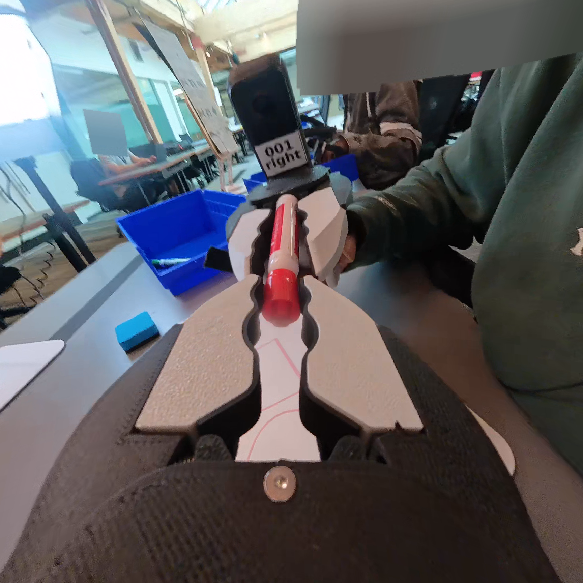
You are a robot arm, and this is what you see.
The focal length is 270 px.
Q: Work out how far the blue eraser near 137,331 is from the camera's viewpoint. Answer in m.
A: The depth of the blue eraser near 137,331 is 0.362 m.
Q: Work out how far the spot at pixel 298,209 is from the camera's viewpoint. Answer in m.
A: The depth of the spot at pixel 298,209 is 0.189 m.
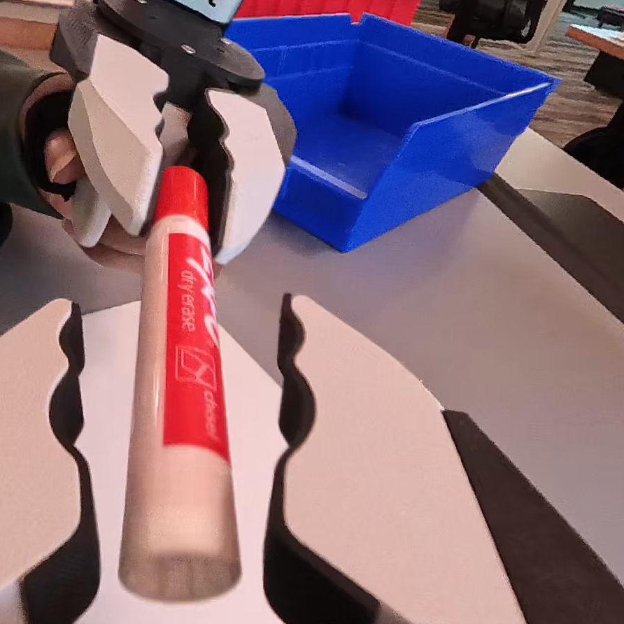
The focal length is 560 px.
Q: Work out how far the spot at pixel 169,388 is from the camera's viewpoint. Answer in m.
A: The depth of the spot at pixel 169,388 is 0.094 m.
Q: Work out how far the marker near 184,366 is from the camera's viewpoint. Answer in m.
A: The depth of the marker near 184,366 is 0.100 m.
